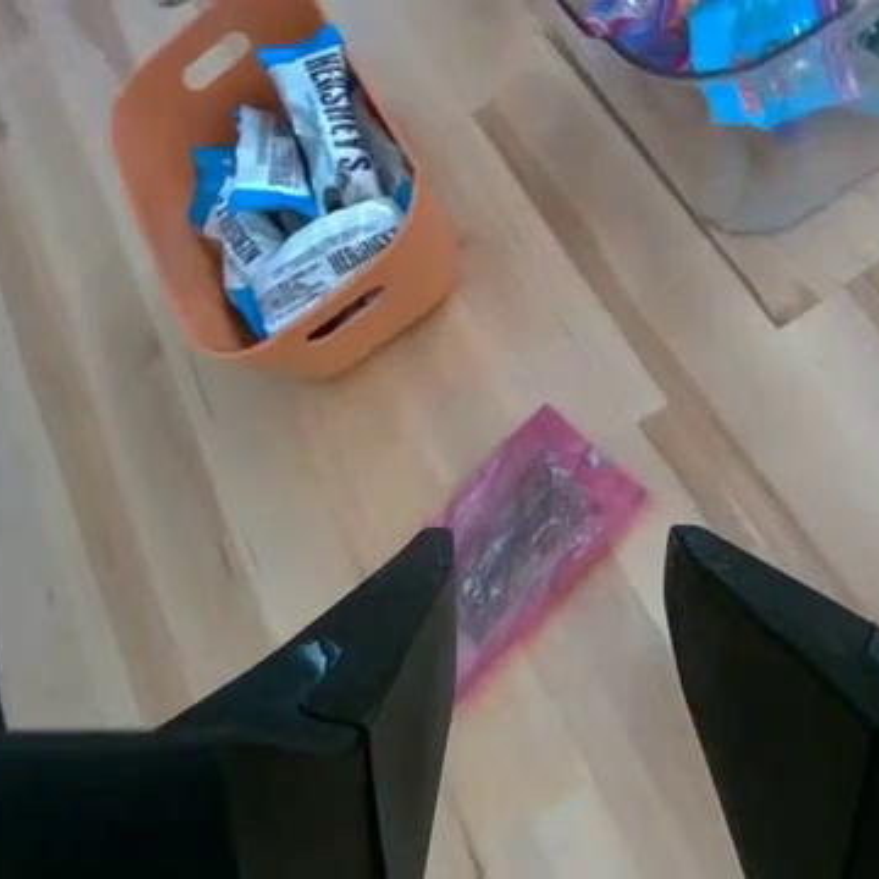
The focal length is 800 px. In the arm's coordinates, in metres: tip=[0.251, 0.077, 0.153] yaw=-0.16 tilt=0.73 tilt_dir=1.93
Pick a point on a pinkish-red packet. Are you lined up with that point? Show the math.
Pinkish-red packet: pixel (540, 513)
Where the gripper would land if lowered straight down: (747, 611)
Gap right in the image ≈ -0.066 m
Gap up in the image ≈ 0.035 m
Image right, in the arm's axes = (cos(yaw), sin(yaw)) = (cos(-0.16), sin(-0.16)) = (0.987, -0.159)
Image up, in the arm's axes = (-sin(yaw), cos(yaw)) = (0.159, 0.987)
Move = gap right × image right + gap up × image up = -0.066 × (0.987, -0.159) + 0.035 × (0.159, 0.987) = (-0.060, 0.045) m
New position = tip + move = (0.251, 0.077) + (-0.060, 0.045) = (0.191, 0.122) m
Length of the move = √((-0.060)² + 0.045²) = 0.075 m
Lined up (within 0.02 m)? 0.075 ≥ 0.02, so no
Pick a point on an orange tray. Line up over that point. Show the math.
Orange tray: pixel (172, 118)
Where the gripper would land if lowered straight down: (747, 611)
Gap right in the image ≈ -0.218 m
Gap up in the image ≈ 0.210 m
Image right, in the arm's axes = (cos(yaw), sin(yaw)) = (cos(-0.16), sin(-0.16)) = (0.987, -0.159)
Image up, in the arm's axes = (-sin(yaw), cos(yaw)) = (0.159, 0.987)
Move = gap right × image right + gap up × image up = -0.218 × (0.987, -0.159) + 0.210 × (0.159, 0.987) = (-0.182, 0.242) m
New position = tip + move = (0.251, 0.077) + (-0.182, 0.242) = (0.069, 0.319) m
Length of the move = √((-0.182)² + 0.242²) = 0.303 m
Lined up to begin with (within 0.02 m)? 0.303 ≥ 0.02, so no
